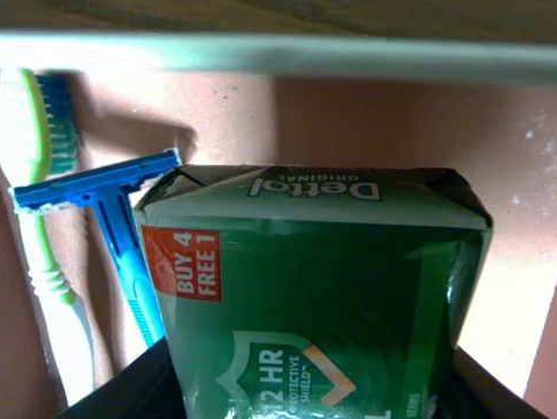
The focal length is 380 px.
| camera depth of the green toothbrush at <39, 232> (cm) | 11 |
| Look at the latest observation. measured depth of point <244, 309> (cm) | 6 |
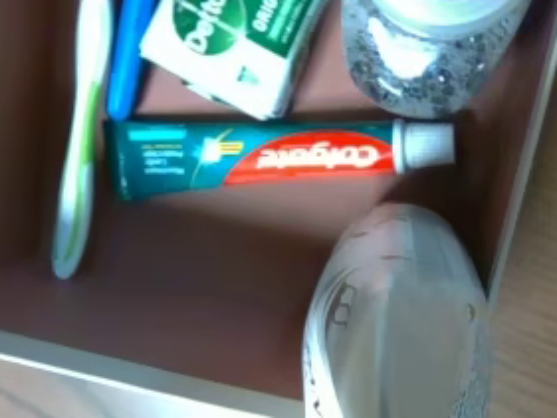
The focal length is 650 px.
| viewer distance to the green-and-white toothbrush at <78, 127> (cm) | 27 |
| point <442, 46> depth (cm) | 15 |
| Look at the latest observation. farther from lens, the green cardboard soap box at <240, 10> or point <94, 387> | point <94, 387> |
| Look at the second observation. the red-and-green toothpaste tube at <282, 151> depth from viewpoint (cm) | 26 |
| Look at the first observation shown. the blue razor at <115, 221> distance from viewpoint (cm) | 10 |
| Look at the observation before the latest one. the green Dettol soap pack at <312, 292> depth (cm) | 6 |
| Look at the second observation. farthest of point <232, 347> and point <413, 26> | point <232, 347> |
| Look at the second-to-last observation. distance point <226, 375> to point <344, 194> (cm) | 4 |
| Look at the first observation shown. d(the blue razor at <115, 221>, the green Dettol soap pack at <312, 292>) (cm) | 7 |
